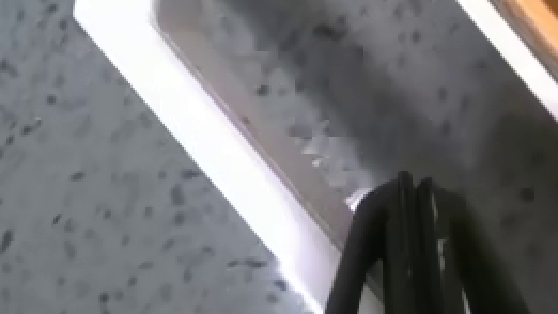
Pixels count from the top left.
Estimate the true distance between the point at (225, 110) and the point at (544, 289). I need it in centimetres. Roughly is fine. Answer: about 8 centimetres
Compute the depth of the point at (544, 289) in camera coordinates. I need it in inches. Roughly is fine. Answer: about 6 inches
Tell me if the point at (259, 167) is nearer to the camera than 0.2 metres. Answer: yep
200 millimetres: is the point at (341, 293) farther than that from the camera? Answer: nope
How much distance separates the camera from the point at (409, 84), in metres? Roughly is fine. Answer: about 0.15 metres
